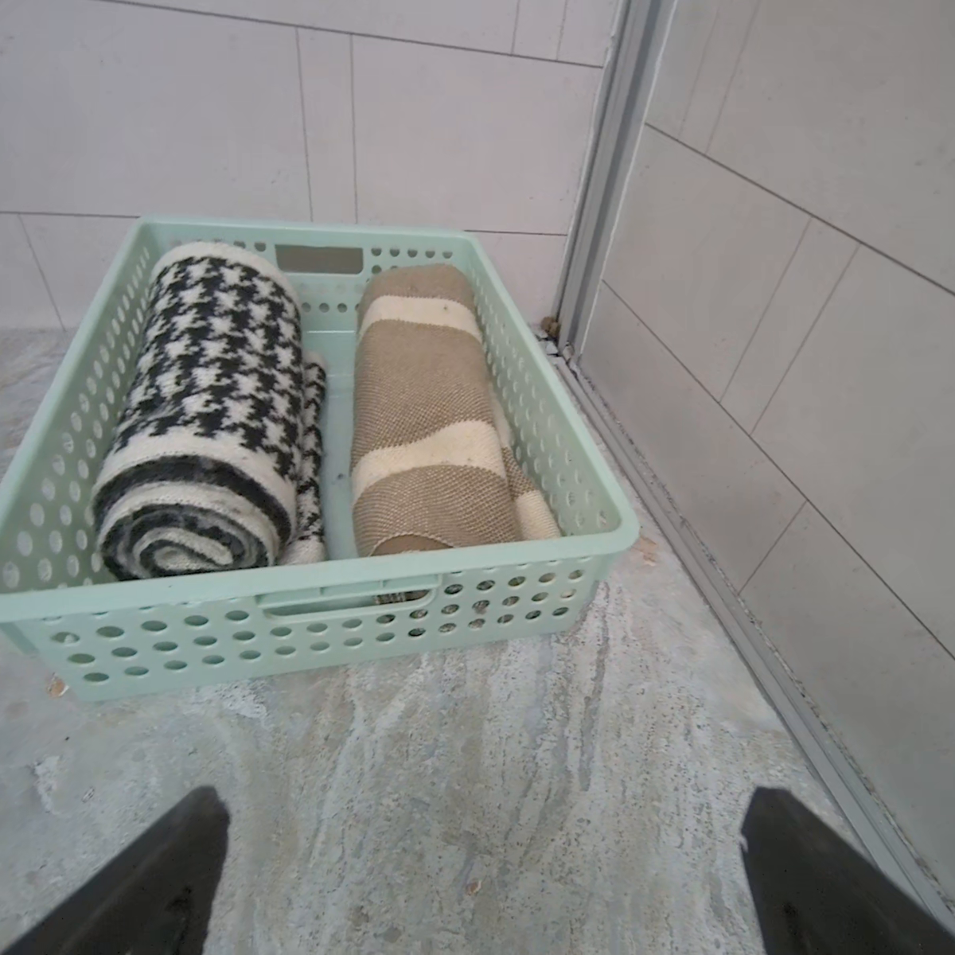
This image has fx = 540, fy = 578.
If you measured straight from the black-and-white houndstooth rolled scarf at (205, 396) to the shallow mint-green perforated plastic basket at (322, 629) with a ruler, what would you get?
12.8 cm
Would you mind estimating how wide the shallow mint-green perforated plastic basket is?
25.8 cm
